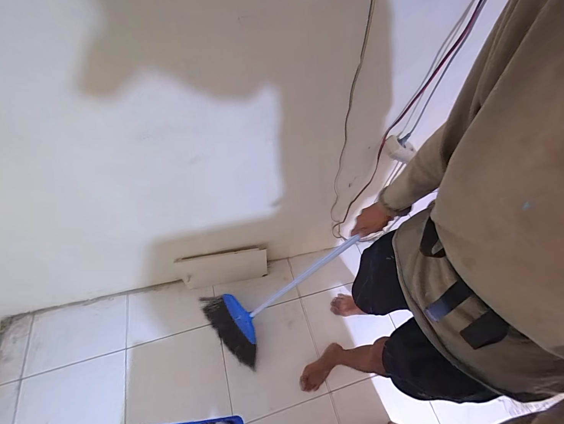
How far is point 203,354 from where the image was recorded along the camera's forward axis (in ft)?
3.69

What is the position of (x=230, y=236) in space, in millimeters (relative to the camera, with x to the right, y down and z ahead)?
(-219, 104, 1072)

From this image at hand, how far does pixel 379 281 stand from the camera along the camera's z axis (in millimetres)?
636

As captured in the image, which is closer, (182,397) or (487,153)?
(487,153)

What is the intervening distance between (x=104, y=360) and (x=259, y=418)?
2.307 ft

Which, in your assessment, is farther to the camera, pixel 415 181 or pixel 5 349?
pixel 5 349

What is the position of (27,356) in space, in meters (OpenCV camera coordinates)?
(-1.065, 0.603, 1.064)

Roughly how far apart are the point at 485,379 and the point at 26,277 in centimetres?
137.5

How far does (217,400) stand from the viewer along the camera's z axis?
40.64 inches

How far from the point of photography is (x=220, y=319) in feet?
3.90

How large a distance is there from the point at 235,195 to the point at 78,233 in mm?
503

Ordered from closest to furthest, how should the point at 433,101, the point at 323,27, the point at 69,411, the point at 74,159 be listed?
the point at 323,27, the point at 74,159, the point at 433,101, the point at 69,411

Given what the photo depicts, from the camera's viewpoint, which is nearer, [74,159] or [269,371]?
[74,159]

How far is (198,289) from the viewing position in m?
1.25

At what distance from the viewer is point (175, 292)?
1.24 metres

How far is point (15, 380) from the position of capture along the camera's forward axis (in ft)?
3.35

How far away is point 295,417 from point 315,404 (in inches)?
3.79

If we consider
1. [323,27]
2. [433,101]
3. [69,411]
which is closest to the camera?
[323,27]

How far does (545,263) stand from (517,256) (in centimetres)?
2.5

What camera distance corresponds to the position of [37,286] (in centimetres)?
101.2

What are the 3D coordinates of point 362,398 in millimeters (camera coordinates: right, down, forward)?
(331, 767, 1048)

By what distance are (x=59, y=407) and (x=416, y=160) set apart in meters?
1.50

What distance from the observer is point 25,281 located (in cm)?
95.5
